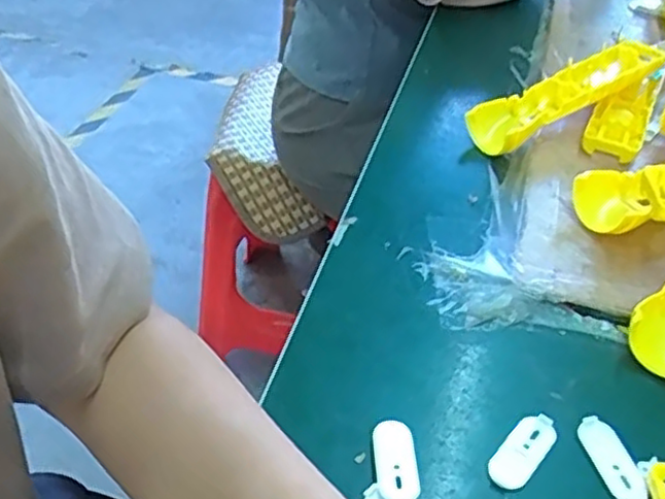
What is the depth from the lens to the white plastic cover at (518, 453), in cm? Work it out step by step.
Edges: (548, 417), (497, 486)
Real size across the view ≈ 4.4 cm
Size in the image = √((548 − 497)² + (486 − 417)²) = 86 px
Focal length ≈ 710 px
Distance = focal length × real size / size in the image = 710 × 4.4 / 86 = 36.3 cm
